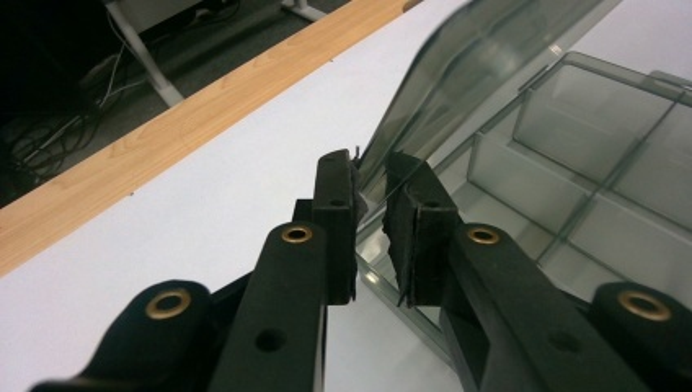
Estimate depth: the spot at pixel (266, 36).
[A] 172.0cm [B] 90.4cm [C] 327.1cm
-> [A] 172.0cm
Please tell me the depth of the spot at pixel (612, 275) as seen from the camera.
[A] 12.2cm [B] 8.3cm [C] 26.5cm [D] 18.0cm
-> [D] 18.0cm
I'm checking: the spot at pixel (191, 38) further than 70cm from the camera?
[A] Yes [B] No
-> [A] Yes
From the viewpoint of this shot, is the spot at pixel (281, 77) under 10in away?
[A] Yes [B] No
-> [B] No
